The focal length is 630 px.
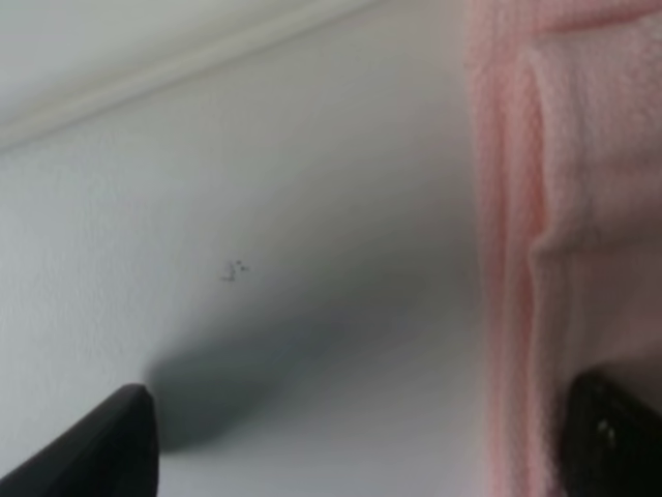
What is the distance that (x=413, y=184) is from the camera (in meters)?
0.111

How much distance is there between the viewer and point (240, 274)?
0.380ft

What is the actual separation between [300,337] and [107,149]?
0.048 m

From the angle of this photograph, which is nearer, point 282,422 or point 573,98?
point 573,98

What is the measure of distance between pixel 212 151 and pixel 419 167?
3.6 centimetres

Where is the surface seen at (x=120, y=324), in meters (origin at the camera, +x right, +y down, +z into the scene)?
(-0.039, 0.015, 0.118)

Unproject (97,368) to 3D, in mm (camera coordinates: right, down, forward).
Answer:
(-44, 23, 120)

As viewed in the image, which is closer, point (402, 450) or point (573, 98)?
point (573, 98)

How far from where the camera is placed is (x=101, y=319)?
118 millimetres

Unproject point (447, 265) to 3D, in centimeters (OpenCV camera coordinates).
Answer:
(2.2, 0.4, 11.5)

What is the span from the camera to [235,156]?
10.9cm

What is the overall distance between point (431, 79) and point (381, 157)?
1.5 centimetres

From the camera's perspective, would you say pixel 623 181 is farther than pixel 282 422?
No

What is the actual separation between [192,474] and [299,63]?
8.2cm

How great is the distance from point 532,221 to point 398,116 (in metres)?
0.028

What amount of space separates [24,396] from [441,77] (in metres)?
0.097

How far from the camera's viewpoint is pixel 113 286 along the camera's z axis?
116 mm

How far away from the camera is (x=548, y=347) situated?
11.0 cm

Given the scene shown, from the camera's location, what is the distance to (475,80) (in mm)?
105

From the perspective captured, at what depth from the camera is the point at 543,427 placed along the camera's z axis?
112mm

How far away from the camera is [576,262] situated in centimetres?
10.5
